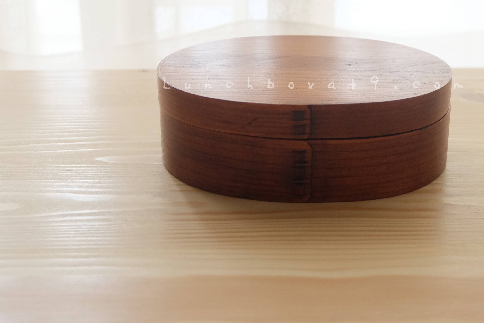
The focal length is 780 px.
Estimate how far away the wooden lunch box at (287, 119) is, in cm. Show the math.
Edge pixels: (159, 113), (448, 113)
True size ~ 18.0 cm
Size in the image = 448 - 159 = 289 px
Depth = focal length * true size / size in the image = 780 * 18.0 / 289 = 48.6 cm
